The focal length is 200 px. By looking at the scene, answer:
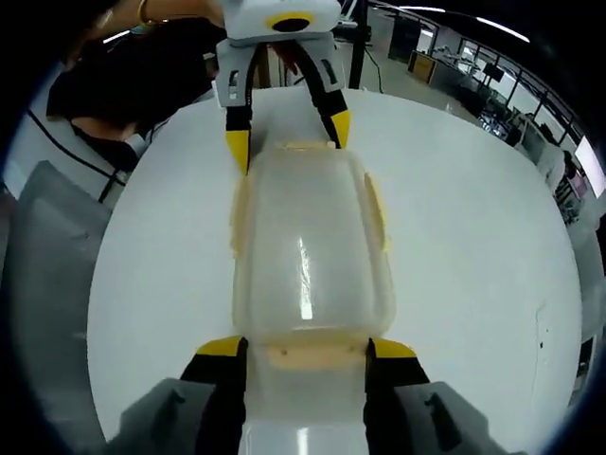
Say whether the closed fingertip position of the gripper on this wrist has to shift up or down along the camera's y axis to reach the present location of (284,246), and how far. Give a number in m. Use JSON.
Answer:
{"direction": "up", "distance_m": 0.052}

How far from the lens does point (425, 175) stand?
0.196m

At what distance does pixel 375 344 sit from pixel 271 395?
79 mm

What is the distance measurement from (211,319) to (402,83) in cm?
388.2

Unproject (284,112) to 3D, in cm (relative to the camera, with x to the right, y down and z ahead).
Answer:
(-3.0, -19.2, 24.8)

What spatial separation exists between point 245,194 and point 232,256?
0.054 metres

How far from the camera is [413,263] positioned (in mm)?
148

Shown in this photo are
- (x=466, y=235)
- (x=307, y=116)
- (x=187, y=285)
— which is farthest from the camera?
(x=307, y=116)

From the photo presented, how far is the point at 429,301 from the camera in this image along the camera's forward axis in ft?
0.438

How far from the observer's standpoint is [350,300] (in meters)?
0.124

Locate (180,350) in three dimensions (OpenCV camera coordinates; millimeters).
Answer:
(-95, 82, 115)

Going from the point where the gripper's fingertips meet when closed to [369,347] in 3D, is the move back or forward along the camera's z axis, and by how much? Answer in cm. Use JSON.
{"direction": "back", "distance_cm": 3.3}

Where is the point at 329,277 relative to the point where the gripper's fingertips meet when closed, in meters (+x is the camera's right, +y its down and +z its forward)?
(0.005, -0.033, 0.001)

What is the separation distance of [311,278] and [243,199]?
0.089 m

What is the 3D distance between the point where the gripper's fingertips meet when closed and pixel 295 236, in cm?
6.3

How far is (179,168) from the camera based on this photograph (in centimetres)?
19.8

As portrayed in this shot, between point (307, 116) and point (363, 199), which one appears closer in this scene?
point (363, 199)

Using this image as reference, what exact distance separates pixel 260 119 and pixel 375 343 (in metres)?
0.288

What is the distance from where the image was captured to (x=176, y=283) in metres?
0.138

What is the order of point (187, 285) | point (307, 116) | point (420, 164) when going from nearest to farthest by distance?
point (187, 285) < point (420, 164) < point (307, 116)

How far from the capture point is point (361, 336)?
0.368 ft

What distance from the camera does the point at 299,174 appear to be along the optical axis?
165 millimetres

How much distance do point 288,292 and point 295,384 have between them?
65mm

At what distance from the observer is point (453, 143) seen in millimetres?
242

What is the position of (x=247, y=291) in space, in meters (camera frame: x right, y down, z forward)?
(-0.039, 0.034, 0.131)

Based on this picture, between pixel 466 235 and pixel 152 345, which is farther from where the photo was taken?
pixel 466 235
